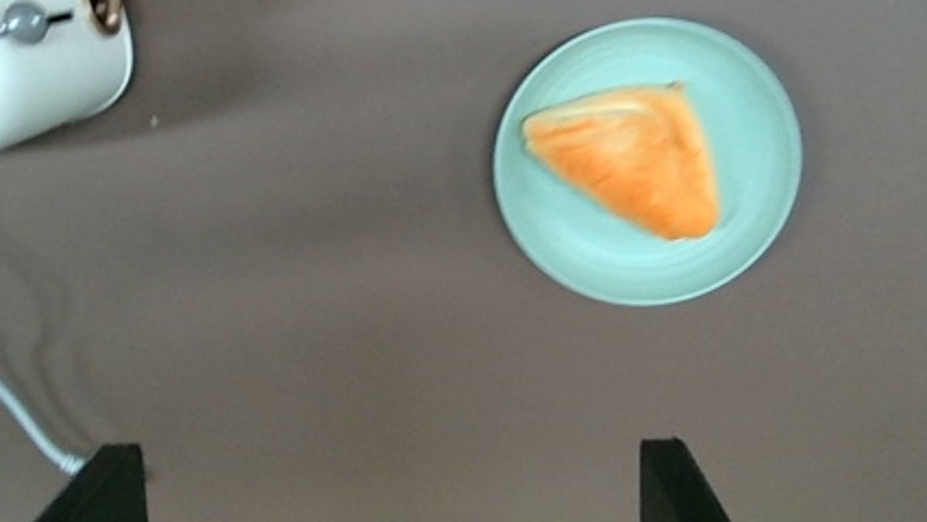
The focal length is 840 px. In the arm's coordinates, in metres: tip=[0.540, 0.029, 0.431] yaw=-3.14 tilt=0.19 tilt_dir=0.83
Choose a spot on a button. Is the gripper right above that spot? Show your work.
Button: pixel (25, 20)
Where the gripper would land: (524, 53)
Offset right in the picture ≈ -0.263 m
Offset up in the picture ≈ 0.041 m
Picture right, in the arm's axes = (cos(yaw), sin(yaw)) = (cos(-3.14), sin(-3.14)) = (-1.000, -0.002)
Picture up, in the arm's axes = (-sin(yaw), cos(yaw)) = (0.002, -1.000)
Move = offset right × picture right + offset up × picture up = -0.263 × (-1.000, -0.002) + 0.041 × (0.002, -1.000) = (0.263, -0.040) m
New position = tip + move = (0.540, 0.029) + (0.263, -0.040) = (0.803, -0.011) m
Distance to move = √(0.263² + (-0.040)²) = 0.266 m
Lined up (within 0.02 m)? 0.266 ≥ 0.02, so no
